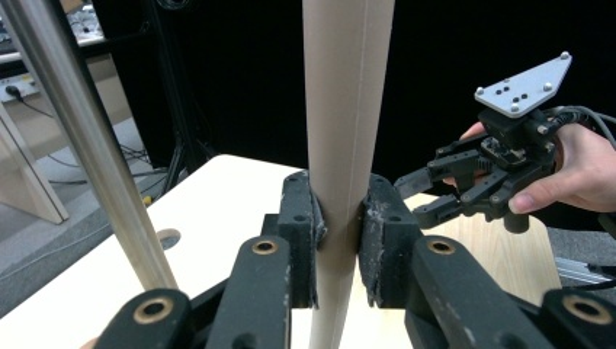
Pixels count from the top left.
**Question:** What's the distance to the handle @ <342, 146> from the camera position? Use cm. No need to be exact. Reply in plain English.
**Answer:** I'd estimate 8 cm.

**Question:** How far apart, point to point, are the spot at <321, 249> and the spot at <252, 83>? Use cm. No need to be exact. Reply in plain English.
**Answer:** Around 123 cm.

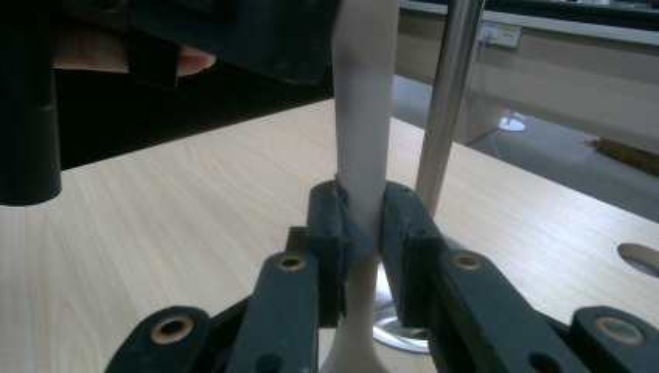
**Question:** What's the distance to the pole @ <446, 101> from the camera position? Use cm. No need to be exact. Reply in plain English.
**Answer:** I'd estimate 21 cm.

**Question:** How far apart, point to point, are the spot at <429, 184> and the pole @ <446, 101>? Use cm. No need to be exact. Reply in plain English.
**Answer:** Around 6 cm.

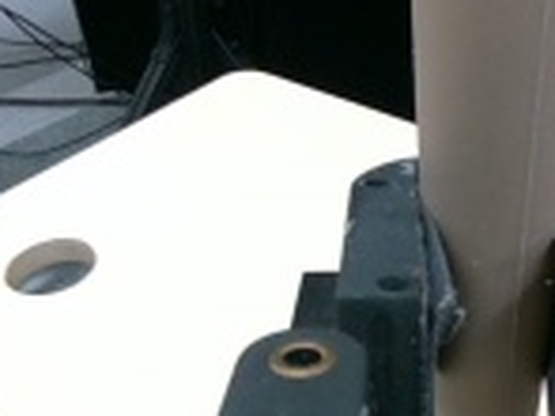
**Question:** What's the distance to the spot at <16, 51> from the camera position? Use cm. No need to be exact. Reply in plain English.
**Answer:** I'd estimate 212 cm.

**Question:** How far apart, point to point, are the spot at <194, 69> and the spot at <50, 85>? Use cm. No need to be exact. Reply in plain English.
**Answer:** Around 59 cm.

